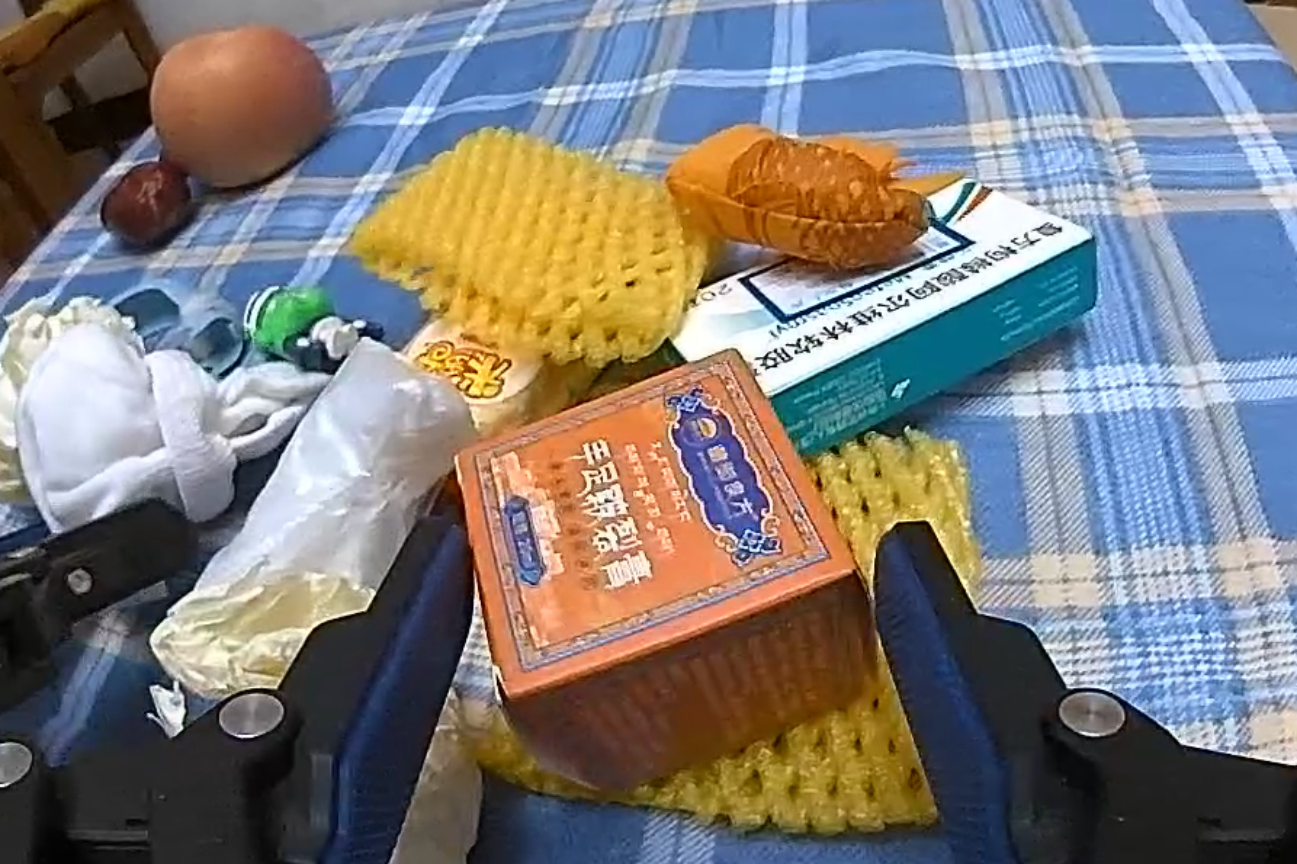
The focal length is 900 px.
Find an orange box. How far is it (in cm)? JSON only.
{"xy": [665, 575], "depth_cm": 10.8}
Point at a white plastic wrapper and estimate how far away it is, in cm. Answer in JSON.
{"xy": [366, 458], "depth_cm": 15.7}
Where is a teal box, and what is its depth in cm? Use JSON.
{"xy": [843, 353], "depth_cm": 16.6}
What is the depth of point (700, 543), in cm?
11.1
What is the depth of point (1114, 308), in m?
0.196
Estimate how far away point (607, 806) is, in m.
0.138
